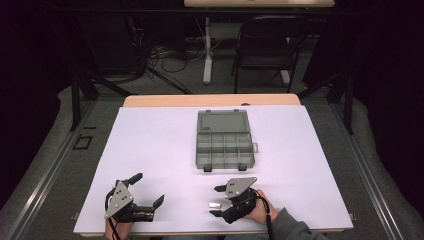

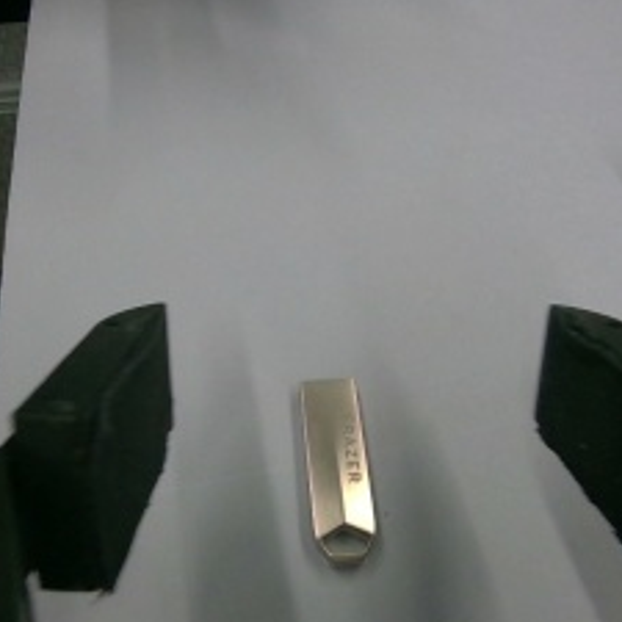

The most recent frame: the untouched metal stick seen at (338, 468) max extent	3.9 centimetres
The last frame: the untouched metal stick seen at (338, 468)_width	1.2 centimetres
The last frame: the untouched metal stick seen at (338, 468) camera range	12.3 centimetres
